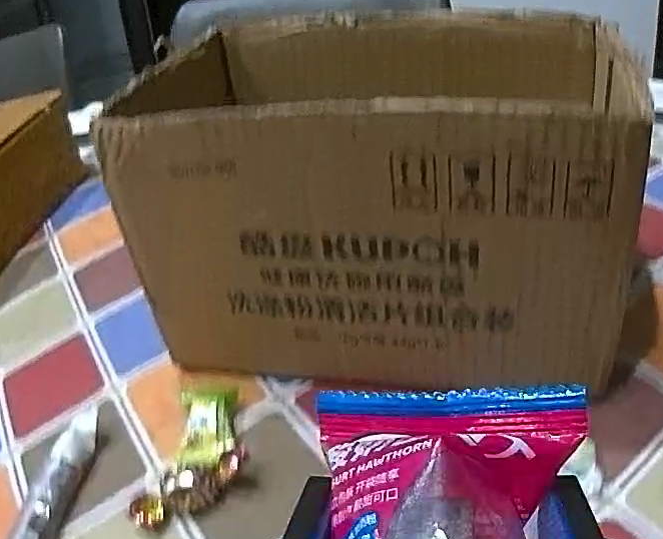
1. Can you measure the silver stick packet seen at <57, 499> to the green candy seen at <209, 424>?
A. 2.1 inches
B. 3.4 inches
B
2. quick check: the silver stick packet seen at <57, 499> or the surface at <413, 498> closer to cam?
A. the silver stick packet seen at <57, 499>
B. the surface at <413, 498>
B
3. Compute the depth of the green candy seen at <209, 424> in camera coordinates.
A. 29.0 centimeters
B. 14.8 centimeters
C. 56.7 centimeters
A
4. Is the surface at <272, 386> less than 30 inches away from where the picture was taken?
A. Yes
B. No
A
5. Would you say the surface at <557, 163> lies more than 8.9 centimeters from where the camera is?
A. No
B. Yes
B
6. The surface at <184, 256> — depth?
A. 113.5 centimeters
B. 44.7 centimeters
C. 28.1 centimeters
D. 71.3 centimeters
C
